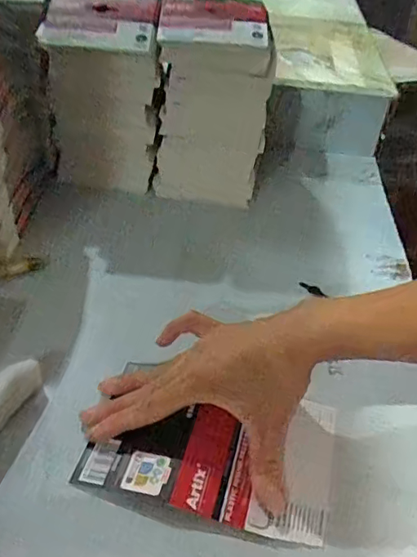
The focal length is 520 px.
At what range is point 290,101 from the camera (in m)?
0.624

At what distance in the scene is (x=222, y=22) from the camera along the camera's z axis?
1.507 feet

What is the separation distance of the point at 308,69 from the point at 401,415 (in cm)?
49.9

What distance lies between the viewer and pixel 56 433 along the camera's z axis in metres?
0.351

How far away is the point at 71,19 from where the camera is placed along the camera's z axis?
1.518 ft

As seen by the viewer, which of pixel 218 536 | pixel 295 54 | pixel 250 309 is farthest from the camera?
pixel 295 54

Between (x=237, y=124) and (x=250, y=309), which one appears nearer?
(x=250, y=309)

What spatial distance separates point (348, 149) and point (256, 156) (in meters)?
0.175

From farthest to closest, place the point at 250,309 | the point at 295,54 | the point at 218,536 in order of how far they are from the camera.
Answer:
the point at 295,54 → the point at 250,309 → the point at 218,536

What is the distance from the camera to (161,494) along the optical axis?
319 mm

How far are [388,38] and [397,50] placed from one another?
1.57 inches

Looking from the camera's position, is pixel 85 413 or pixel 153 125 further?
pixel 153 125

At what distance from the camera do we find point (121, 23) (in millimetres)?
464

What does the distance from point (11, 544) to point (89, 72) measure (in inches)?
15.34

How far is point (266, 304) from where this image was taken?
45.5 centimetres

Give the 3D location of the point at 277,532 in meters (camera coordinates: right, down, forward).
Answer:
(0.041, 0.150, 0.310)

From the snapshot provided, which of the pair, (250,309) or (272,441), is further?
(250,309)

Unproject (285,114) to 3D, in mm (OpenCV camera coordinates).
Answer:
(95, -202, 639)

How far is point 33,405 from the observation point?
1.201 feet

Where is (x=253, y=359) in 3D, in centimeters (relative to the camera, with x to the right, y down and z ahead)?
(2.8, 5.0, 32.1)

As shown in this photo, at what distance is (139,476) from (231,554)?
71mm

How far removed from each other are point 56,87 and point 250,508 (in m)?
0.411

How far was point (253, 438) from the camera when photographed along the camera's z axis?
324 millimetres
